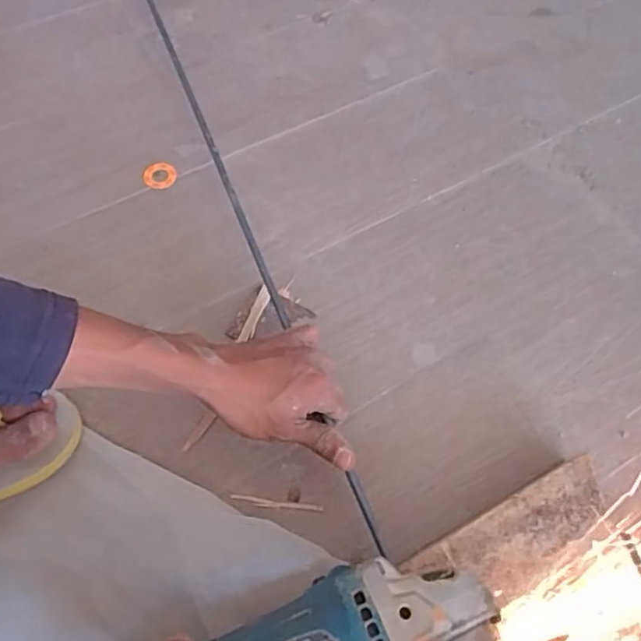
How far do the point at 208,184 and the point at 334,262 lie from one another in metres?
0.147

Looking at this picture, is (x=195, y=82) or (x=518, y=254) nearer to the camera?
(x=518, y=254)

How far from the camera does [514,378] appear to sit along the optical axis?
52.0cm

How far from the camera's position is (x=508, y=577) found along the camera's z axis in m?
0.412

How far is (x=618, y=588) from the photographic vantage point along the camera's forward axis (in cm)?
42.3

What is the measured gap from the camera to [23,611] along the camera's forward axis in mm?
404

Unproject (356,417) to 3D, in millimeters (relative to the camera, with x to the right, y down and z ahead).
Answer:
(29, 78, 497)

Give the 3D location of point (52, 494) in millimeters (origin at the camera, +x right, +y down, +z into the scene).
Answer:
(-192, 124, 447)

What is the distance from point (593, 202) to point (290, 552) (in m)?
0.454

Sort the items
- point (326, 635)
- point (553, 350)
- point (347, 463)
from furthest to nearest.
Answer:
1. point (553, 350)
2. point (347, 463)
3. point (326, 635)

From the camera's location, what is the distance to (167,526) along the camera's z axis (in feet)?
1.419

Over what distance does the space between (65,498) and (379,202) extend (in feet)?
1.237

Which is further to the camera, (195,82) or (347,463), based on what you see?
(195,82)

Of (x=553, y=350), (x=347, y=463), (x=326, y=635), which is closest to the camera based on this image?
(x=326, y=635)

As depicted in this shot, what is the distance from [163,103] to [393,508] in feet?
1.524

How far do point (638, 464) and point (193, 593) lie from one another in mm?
347

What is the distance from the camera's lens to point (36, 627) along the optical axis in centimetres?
40.2

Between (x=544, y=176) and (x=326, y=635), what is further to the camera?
(x=544, y=176)

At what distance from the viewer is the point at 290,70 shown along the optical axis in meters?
0.684

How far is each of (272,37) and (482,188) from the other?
1.027ft

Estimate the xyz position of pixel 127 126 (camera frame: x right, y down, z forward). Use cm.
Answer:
(-20.1, -20.2, 63.0)

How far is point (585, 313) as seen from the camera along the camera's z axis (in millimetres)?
548

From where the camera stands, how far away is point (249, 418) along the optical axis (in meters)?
0.410
